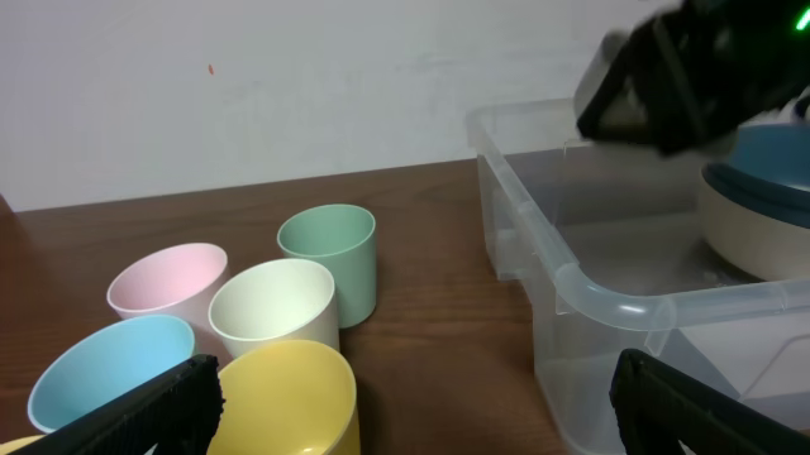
Relative to the gripper, where exactly is the yellow cup @ [287, 383]: left/right, above/below, ahead/behind? A rough figure will do.
=> To get to the yellow cup @ [287, 383]: 3 in to the left, 4 in down and 4 in forward.
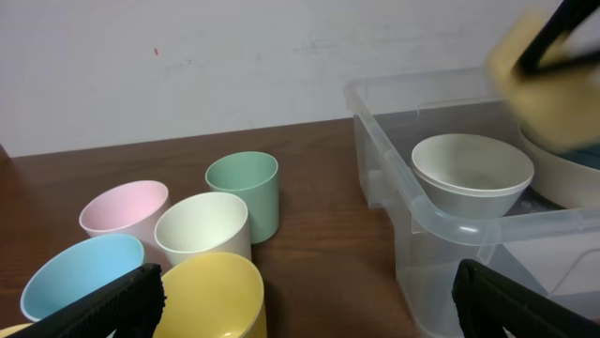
Relative to the gripper, where exactly is the yellow cup @ [213, 284]: left/right, above/below, ahead/behind? A rough figure will do.
=> To get to the yellow cup @ [213, 284]: 3 in to the left, 4 in down and 4 in forward.
